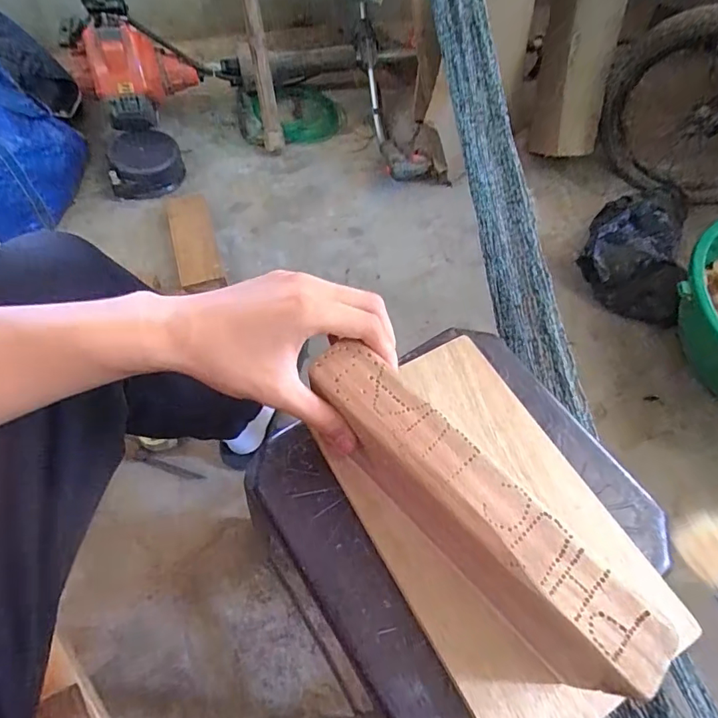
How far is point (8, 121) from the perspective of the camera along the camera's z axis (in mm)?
1005

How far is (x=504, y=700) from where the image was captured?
30.7cm

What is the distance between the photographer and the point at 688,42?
1.01 m

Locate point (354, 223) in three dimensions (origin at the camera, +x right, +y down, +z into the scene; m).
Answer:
(-0.012, -0.318, 1.155)

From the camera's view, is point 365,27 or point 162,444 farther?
point 365,27

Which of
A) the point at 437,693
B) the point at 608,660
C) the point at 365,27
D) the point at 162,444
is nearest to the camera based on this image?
the point at 608,660

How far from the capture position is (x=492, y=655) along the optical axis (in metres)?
0.32

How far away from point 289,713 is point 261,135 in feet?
3.98

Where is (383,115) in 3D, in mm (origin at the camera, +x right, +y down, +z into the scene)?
(61, -617, 1251)

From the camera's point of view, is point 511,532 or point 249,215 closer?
point 511,532

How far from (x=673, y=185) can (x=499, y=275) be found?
846 millimetres

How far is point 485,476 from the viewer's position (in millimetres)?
273

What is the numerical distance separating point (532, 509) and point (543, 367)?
396 millimetres

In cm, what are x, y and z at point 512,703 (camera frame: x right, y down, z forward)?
(9.6, 21.4, 30.7)

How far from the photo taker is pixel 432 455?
27.9 cm

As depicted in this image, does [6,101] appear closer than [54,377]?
No

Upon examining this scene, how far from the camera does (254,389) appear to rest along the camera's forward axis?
297mm

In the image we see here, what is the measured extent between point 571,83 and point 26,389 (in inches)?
48.86

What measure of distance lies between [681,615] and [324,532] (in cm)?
24.5

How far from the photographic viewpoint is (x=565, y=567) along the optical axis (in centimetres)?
25.2

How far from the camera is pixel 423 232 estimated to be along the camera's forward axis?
113.1 centimetres

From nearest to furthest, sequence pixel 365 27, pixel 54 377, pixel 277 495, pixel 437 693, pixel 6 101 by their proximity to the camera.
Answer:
pixel 54 377, pixel 437 693, pixel 277 495, pixel 6 101, pixel 365 27

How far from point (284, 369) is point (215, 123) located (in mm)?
1260
